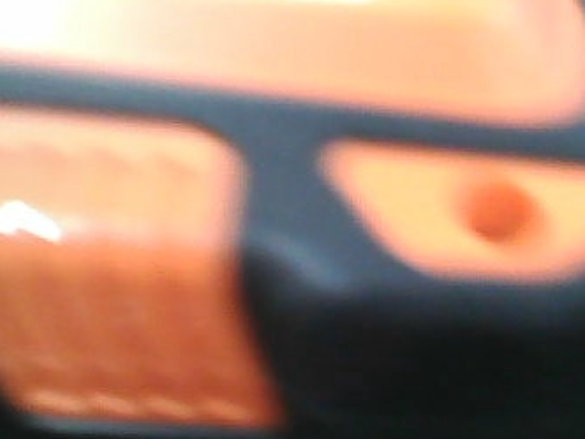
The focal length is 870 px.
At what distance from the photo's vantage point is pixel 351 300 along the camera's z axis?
4.8cm

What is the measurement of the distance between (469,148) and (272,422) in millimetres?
21

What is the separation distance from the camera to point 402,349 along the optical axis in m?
0.05

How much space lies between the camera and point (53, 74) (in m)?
0.06

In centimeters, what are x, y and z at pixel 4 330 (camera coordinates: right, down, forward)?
(-1.7, 0.7, 5.4)

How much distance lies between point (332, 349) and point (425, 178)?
0.01m

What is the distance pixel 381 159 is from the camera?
54 mm

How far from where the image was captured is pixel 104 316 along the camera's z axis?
53 millimetres

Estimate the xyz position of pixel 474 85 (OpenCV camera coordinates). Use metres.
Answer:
(0.012, -0.009, 0.055)

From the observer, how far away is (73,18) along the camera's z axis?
57mm

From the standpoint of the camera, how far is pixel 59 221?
51mm

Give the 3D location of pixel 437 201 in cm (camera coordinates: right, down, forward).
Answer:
(0.9, -0.1, 5.2)

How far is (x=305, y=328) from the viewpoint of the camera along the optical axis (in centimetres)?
5.0

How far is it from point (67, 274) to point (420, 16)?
0.089 feet

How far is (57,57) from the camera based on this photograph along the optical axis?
0.06m
